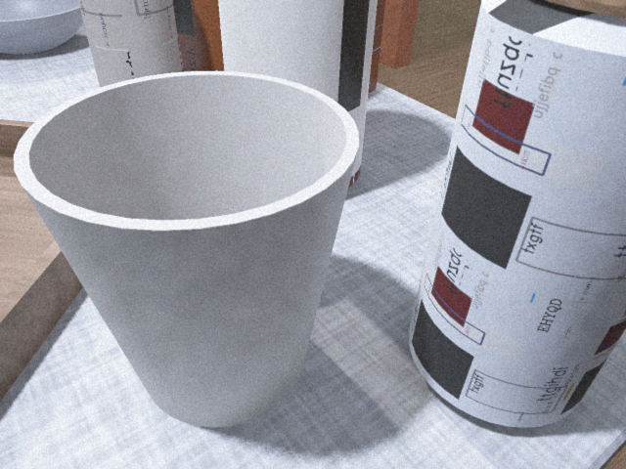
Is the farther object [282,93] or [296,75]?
[296,75]

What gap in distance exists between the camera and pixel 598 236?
0.106 metres

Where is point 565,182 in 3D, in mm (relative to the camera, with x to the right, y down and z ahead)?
(52, -11, 101)

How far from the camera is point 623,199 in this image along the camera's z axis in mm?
100

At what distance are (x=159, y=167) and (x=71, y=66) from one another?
0.294 metres

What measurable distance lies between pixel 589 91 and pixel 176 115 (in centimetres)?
11.5

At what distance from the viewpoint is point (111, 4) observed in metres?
0.267

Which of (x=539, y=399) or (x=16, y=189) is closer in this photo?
(x=539, y=399)

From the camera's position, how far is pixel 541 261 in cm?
11.4

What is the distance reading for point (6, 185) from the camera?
0.253 metres

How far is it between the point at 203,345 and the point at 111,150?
0.067 metres

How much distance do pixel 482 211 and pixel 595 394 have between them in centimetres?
9.6

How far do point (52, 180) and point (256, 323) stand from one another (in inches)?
2.43

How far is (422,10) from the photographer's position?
3.828m

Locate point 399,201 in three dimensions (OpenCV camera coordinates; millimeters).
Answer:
(45, -17, 257)

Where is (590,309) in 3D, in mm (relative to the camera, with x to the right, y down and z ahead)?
(67, 18, 119)

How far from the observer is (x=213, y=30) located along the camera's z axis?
12.63 inches

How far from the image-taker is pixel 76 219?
9.4 centimetres

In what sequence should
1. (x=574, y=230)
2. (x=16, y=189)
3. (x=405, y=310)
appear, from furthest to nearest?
1. (x=16, y=189)
2. (x=405, y=310)
3. (x=574, y=230)

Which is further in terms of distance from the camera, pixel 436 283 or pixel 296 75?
pixel 296 75

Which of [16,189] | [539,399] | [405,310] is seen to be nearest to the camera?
[539,399]

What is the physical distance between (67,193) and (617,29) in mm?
127

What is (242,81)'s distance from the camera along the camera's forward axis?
153 mm
